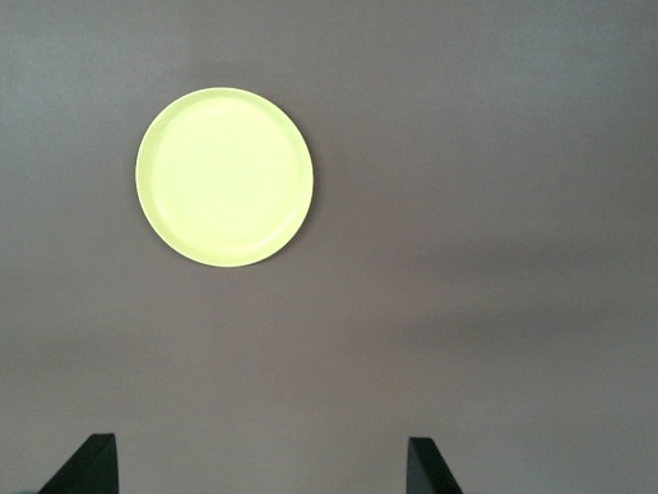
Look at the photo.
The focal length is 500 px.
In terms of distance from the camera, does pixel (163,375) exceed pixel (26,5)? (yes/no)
yes
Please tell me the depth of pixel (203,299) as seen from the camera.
about 21.9in
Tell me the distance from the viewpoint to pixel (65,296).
about 21.5in
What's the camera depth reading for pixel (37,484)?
about 23.4in
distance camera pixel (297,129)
about 20.6in
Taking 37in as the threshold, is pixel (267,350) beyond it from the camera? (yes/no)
no
